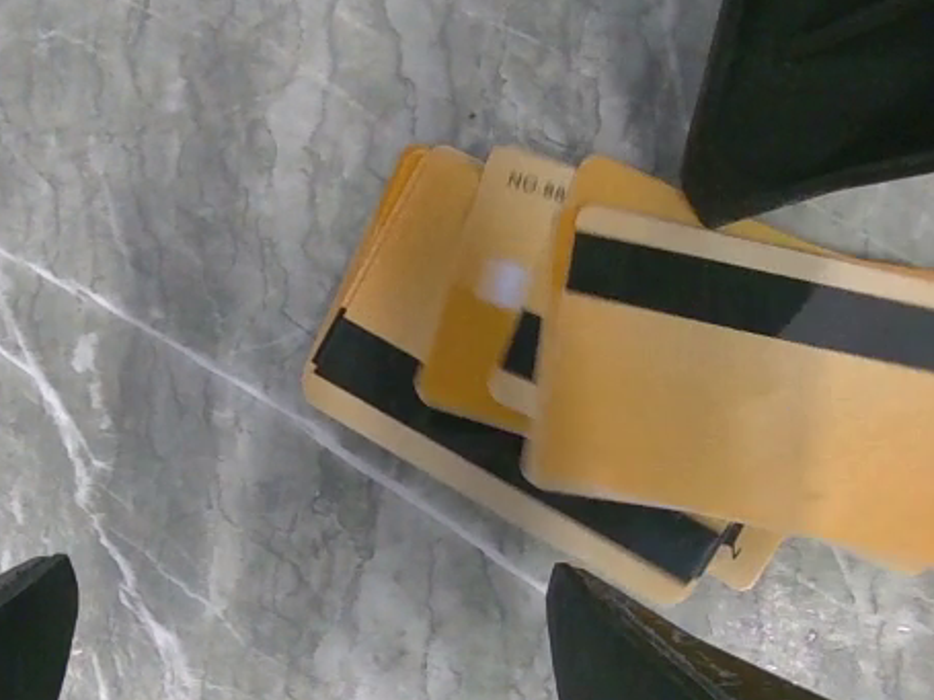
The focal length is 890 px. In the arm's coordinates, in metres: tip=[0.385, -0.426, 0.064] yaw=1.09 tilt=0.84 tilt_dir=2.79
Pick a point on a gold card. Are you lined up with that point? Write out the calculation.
Gold card: at (639, 545)
Going straight down, the gripper lands at: (346, 545)
Offset right in the image ≈ 0.059 m
Offset up in the image ≈ 0.004 m
Image right, in the arm's axes = (cos(yaw), sin(yaw)) = (cos(1.09), sin(1.09)) = (0.462, 0.887)
Image up, in the arm's axes = (-sin(yaw), cos(yaw)) = (-0.887, 0.462)
Move = offset right × image right + offset up × image up = 0.059 × (0.462, 0.887) + 0.004 × (-0.887, 0.462) = (0.024, 0.054) m
Target = tip + move = (0.385, -0.426) + (0.024, 0.054) = (0.409, -0.372) m
Distance to move = √(0.024² + 0.054²) = 0.059 m
Lined up (within 0.02 m)? 0.059 ≥ 0.02, so no
